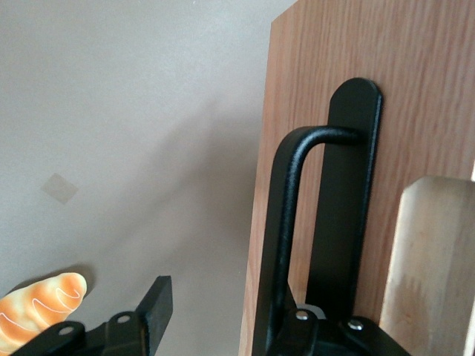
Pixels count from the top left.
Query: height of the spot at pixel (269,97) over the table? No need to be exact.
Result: 177 millimeters.
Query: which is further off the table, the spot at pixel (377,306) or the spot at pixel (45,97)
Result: The spot at pixel (377,306).
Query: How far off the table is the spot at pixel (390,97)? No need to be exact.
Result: 273 millimeters.
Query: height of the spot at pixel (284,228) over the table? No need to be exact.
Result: 268 millimeters.
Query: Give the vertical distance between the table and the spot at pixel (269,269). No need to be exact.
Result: 263 millimeters.
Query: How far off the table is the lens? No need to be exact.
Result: 357 millimeters.
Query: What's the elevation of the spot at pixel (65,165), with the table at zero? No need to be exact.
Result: 0 millimeters.
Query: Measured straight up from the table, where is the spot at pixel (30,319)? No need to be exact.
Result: 17 millimeters.
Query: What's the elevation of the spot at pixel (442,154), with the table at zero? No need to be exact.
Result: 295 millimeters.
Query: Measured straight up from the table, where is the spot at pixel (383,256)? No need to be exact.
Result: 281 millimeters.
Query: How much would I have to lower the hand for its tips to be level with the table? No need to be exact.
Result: 211 millimeters.
